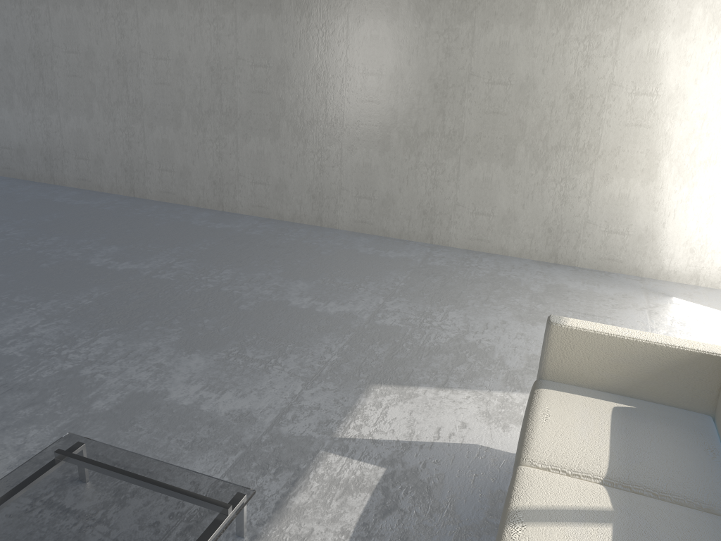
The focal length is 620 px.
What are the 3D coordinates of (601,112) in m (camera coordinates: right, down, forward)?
(1.72, -1.13, 4.45)

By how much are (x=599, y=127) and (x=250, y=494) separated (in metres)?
3.72

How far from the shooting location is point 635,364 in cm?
221

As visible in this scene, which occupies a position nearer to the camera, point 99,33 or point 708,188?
point 708,188

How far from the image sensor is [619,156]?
14.8 ft

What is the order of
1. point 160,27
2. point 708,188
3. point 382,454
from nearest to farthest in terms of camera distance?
point 382,454
point 708,188
point 160,27

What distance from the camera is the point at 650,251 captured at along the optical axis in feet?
15.1

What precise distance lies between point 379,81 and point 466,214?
126 centimetres

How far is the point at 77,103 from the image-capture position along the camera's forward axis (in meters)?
6.03

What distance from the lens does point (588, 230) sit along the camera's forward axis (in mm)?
4725

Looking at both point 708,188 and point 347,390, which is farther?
point 708,188

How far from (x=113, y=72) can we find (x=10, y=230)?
1827 mm

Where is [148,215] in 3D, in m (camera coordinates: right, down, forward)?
(-1.88, -0.49, 5.54)

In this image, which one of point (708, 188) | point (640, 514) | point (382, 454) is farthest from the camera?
point (708, 188)

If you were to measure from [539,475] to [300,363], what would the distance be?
61.2 inches

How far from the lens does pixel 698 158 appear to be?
4.33 metres

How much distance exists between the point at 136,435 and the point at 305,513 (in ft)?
2.64

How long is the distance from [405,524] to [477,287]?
2.40 meters

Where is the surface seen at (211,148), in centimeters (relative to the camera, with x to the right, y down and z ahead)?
(-135, -111, 566)

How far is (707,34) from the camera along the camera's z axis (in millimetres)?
4097

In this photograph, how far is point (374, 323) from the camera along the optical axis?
11.9 feet

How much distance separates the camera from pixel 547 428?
2.00 meters

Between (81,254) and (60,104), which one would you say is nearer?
(81,254)
